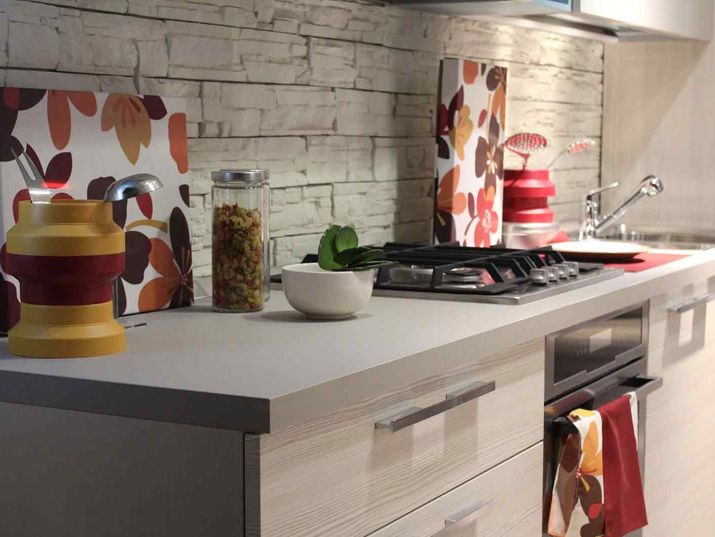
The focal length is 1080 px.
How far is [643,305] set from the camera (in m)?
2.47

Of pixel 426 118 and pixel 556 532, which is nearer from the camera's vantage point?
pixel 556 532

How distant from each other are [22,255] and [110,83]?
21.0 inches

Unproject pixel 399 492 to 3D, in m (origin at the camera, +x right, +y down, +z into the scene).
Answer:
(0.06, 0.32, 1.54)

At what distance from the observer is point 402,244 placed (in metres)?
2.60

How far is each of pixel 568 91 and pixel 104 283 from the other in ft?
8.36

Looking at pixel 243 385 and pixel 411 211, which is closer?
pixel 243 385

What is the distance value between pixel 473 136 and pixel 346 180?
516mm

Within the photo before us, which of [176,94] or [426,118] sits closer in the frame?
[176,94]

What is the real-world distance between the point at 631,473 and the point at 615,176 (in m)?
2.05

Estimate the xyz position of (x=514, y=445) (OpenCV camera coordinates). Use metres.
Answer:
(0.28, 0.31, 1.88)

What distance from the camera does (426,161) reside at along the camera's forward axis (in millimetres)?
2954

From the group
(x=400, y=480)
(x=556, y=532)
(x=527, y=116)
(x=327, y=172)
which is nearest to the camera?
(x=400, y=480)

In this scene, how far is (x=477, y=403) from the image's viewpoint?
1.74 meters

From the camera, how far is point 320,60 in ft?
8.18

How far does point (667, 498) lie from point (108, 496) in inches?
68.9

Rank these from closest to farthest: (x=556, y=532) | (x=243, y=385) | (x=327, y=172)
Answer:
(x=243, y=385) → (x=556, y=532) → (x=327, y=172)

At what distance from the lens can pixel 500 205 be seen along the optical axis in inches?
124

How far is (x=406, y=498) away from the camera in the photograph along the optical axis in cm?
155

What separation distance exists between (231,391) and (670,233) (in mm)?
2820

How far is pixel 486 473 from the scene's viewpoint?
5.86 feet

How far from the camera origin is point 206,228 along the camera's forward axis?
7.16 ft

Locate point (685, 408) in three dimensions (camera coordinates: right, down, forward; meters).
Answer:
(0.84, 0.36, 2.77)
